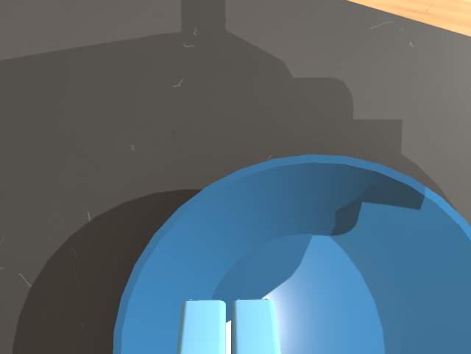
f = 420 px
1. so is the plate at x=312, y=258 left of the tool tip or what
no
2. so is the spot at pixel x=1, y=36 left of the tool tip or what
yes
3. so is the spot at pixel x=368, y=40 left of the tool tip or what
no
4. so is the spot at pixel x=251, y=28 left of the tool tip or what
no
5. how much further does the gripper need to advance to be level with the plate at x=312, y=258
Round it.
7 cm
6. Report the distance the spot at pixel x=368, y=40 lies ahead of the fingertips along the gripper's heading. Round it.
12 cm
